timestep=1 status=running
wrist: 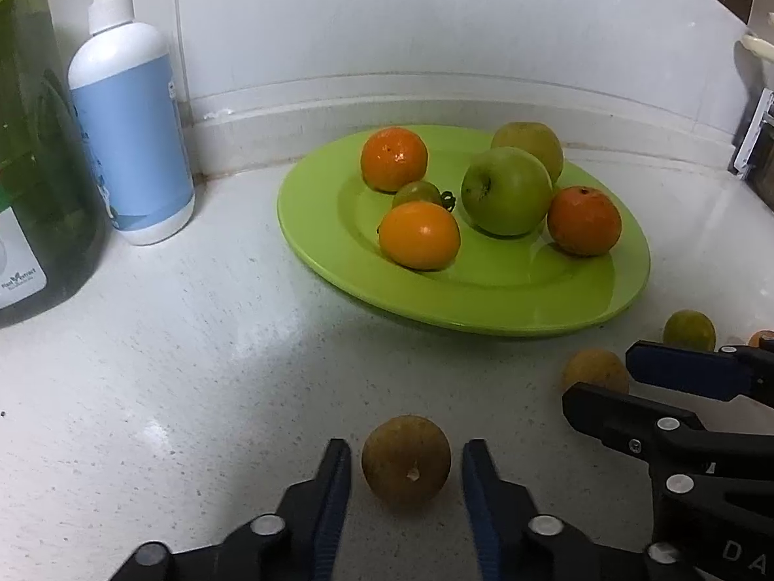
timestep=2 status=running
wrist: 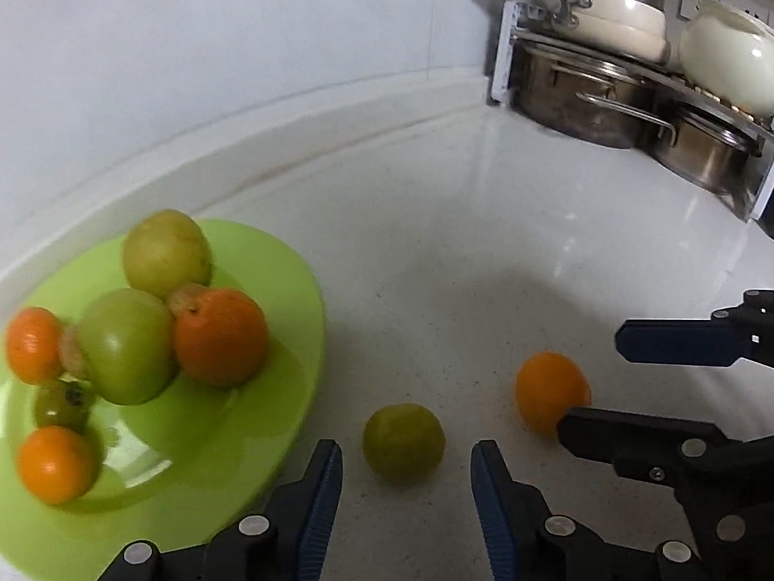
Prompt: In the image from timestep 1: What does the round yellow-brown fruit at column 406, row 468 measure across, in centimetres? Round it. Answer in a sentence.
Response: The width across the round yellow-brown fruit at column 406, row 468 works out to 3 cm.

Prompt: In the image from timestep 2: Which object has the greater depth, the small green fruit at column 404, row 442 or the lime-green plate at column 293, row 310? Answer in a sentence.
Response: Looking at the small green fruit at column 404, row 442 and the lime-green plate at column 293, row 310, the one further back is the lime-green plate.

